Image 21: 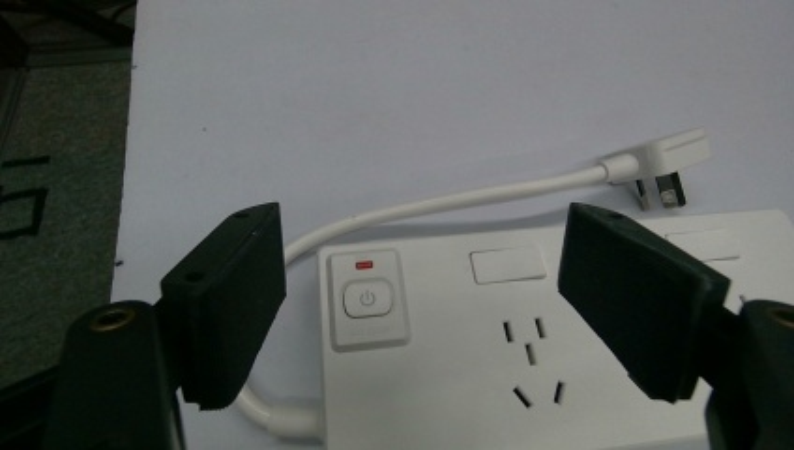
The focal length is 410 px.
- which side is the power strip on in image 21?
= right
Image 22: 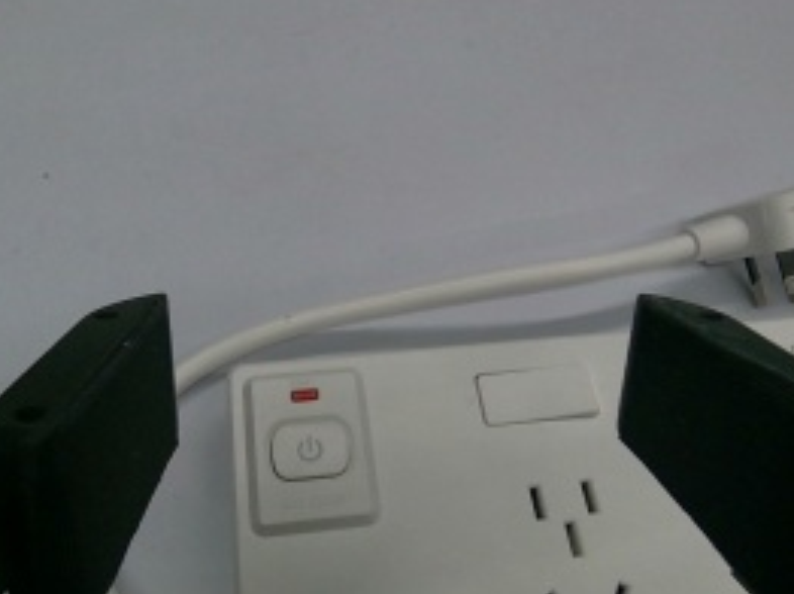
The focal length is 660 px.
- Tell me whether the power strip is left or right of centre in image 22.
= right
